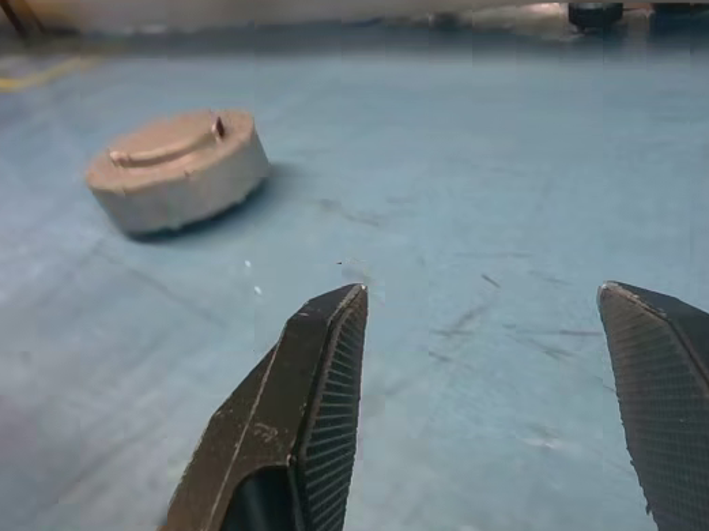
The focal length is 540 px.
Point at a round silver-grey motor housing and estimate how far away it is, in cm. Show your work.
Location: (188, 166)
Edge pixels: (98, 200), (258, 140)
Apparent size = sqrt((258 - 98)^2 + (200 - 140)^2) = 171 px
Real size ≈ 8.6 cm
Distance = focal length * real size / apparent size = 540 * 8.6 / 171 = 27.2 cm
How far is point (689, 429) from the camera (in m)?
0.071
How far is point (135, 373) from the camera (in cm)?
20.4
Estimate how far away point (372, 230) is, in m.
0.260
